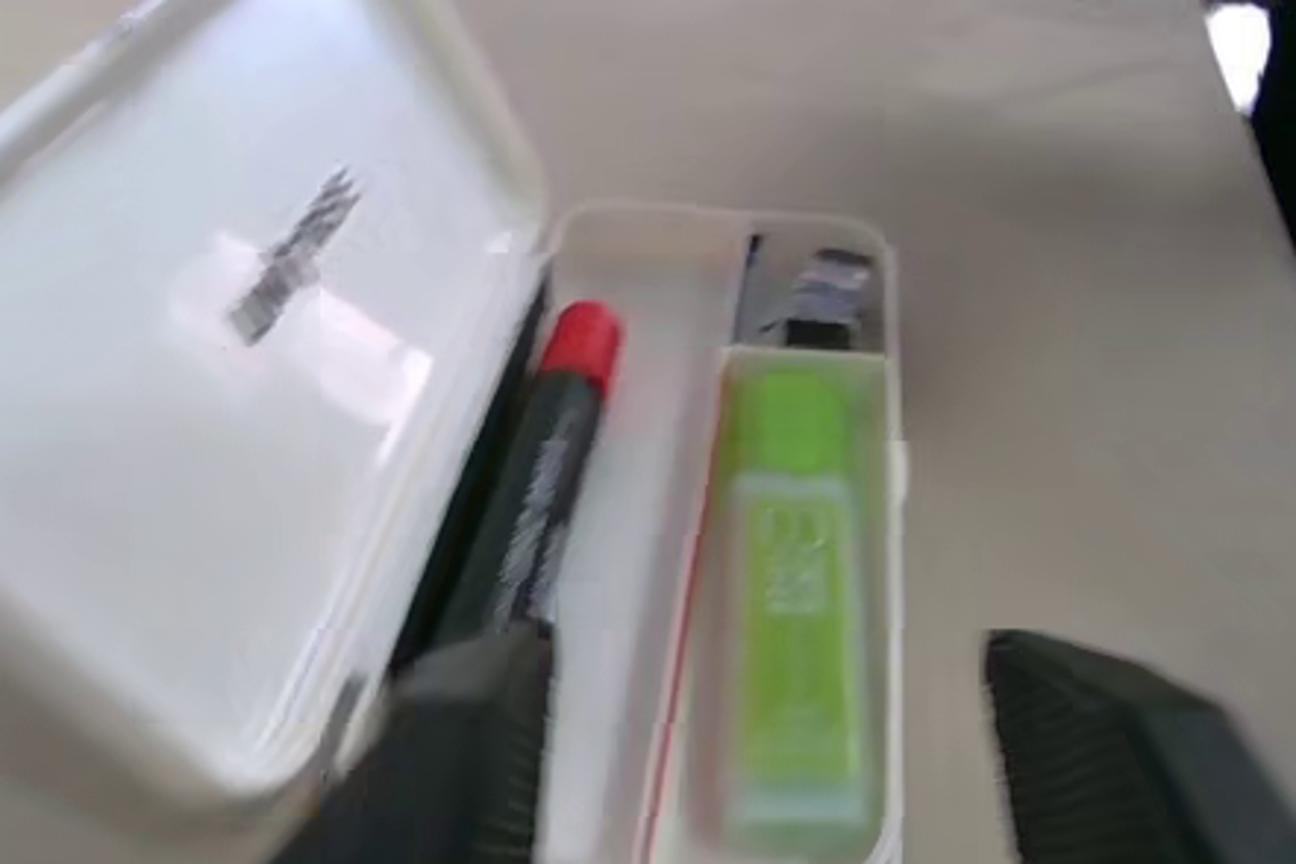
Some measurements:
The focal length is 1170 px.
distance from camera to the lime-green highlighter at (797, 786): 0.18 m
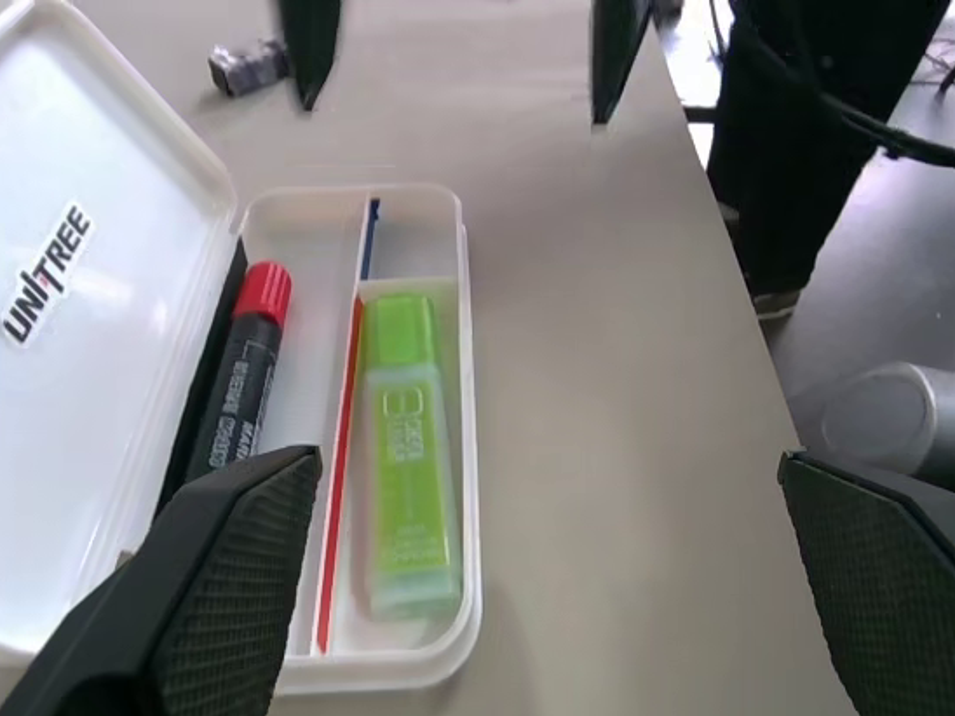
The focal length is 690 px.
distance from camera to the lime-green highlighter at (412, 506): 0.19 m
